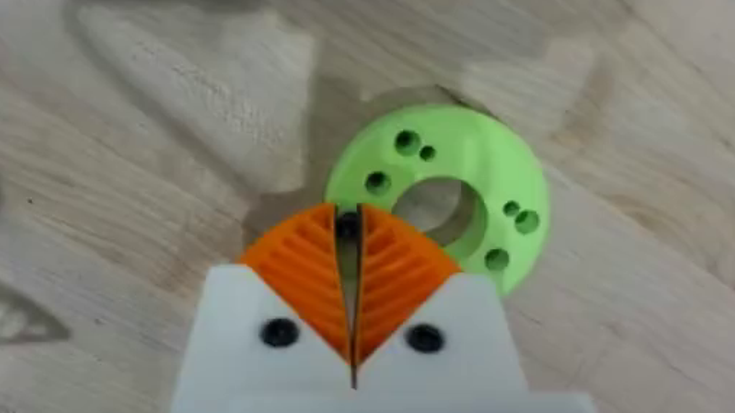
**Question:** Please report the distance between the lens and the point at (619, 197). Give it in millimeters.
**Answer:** 235 millimeters

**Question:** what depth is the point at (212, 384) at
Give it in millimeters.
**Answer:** 126 millimeters

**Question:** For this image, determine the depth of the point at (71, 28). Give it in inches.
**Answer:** 7.5 inches

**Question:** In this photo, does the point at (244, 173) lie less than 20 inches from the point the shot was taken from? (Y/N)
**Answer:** Y

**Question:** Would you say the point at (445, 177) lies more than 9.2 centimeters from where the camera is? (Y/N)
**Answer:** Y

